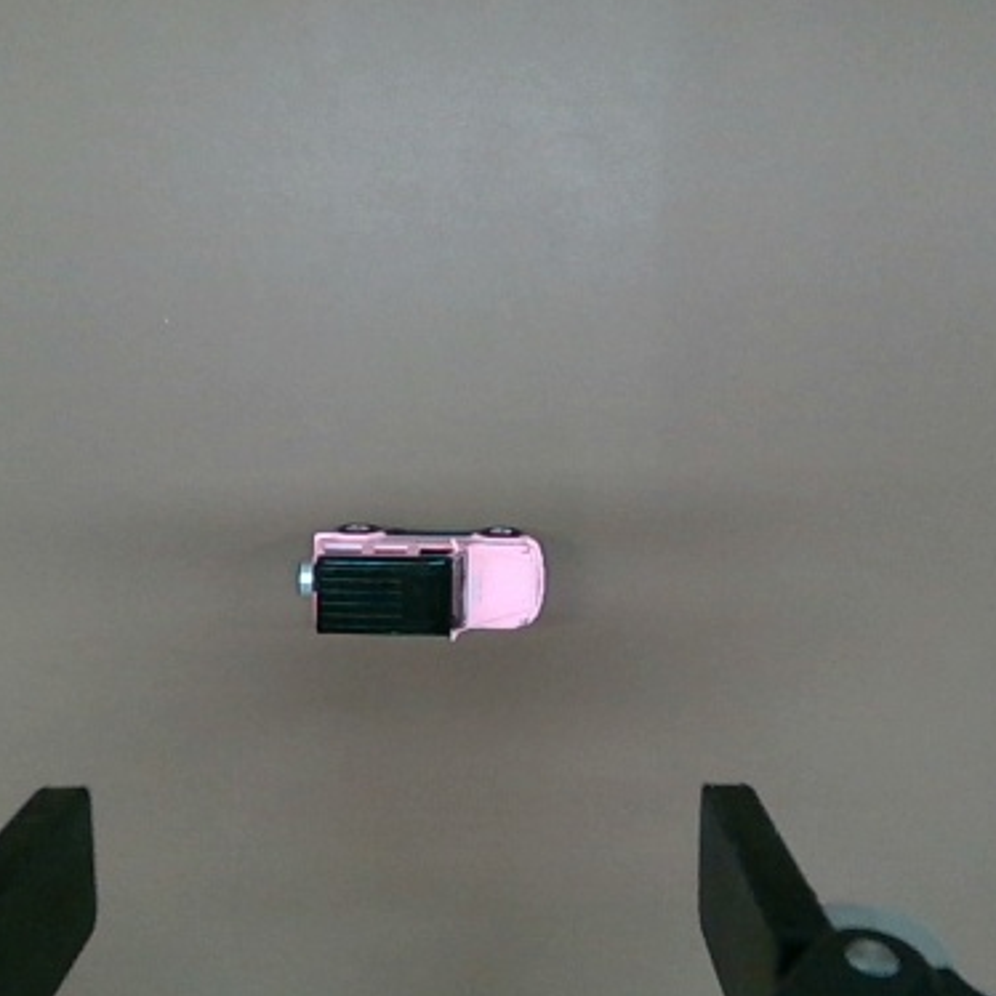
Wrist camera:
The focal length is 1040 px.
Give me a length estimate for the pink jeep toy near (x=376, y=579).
Around 0.132 m
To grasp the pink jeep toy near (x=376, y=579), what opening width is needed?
Around 0.054 m
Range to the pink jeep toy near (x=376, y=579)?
Around 0.538 m
